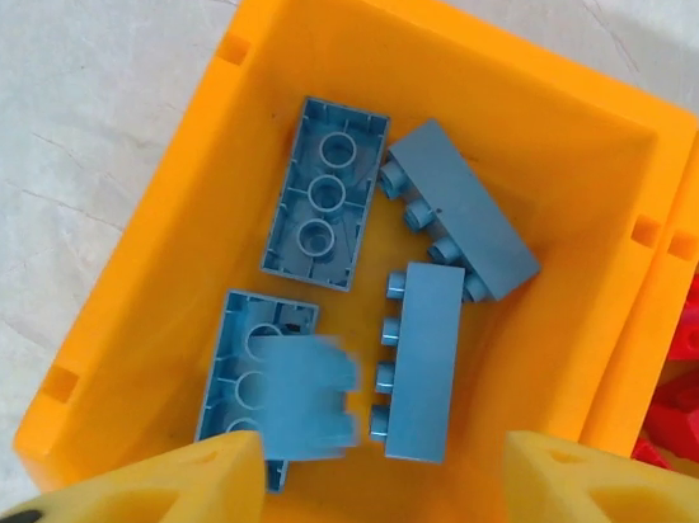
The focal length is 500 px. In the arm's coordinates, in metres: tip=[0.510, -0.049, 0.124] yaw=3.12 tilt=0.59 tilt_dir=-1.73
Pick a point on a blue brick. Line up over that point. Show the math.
Blue brick: at (300, 395)
Going straight down, the gripper lands at: (358, 396)
Offset right in the picture ≈ -0.019 m
Offset up in the picture ≈ 0.005 m
Picture right, in the arm's axes = (cos(yaw), sin(yaw)) = (cos(3.12), sin(3.12)) = (-1.000, 0.022)
Picture up, in the arm's axes = (-sin(yaw), cos(yaw)) = (-0.022, -1.000)
Move = offset right × picture right + offset up × picture up = -0.019 × (-1.000, 0.022) + 0.005 × (-0.022, -1.000) = (0.019, -0.005) m
New position = tip + move = (0.510, -0.049) + (0.019, -0.005) = (0.529, -0.054) m
Length of the move = √(0.019² + (-0.005)²) = 0.01965 m
Already lined up (within 0.02 m)? 0.01965 < 0.02, so yes
